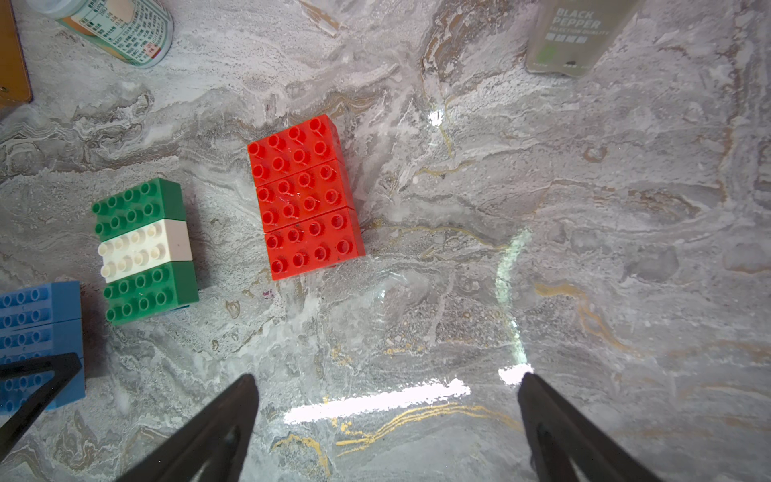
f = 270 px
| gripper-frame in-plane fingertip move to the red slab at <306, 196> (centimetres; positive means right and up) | [-5.7, 2.7] |
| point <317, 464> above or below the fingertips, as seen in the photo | below |
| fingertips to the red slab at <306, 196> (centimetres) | 13.2 |
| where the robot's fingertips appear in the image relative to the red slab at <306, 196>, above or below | below |
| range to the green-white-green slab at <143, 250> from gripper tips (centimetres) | 22.4 |
